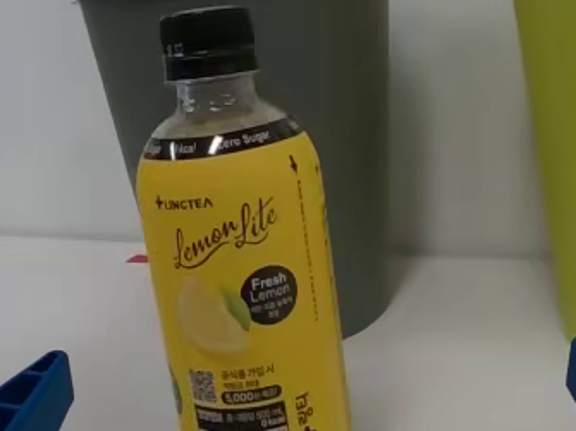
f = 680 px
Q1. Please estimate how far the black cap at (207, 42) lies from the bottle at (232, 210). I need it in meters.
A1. 0.053

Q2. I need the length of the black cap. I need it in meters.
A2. 0.029

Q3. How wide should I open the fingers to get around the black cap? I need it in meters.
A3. 0.020

